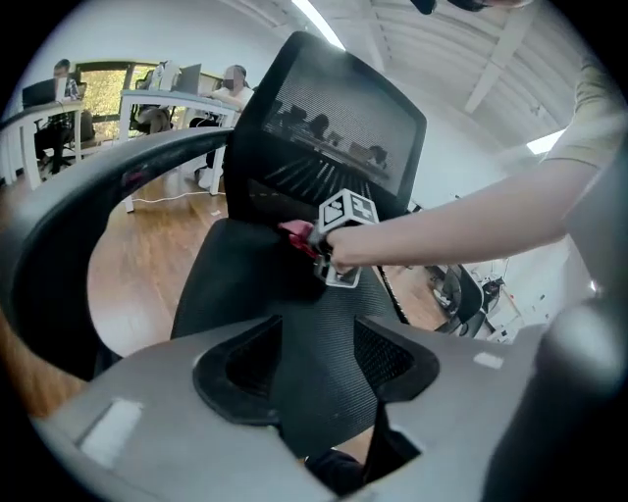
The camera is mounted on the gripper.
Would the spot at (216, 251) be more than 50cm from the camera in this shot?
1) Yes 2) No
2) No
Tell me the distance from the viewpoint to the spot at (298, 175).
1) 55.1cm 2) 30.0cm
2) 30.0cm
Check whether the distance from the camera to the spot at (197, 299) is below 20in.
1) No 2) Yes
2) Yes
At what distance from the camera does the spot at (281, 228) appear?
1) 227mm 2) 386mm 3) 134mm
2) 386mm
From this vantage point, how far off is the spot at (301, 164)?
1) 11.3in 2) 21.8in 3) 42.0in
1) 11.3in
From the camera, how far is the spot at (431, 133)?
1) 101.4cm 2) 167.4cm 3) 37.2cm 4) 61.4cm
2) 167.4cm
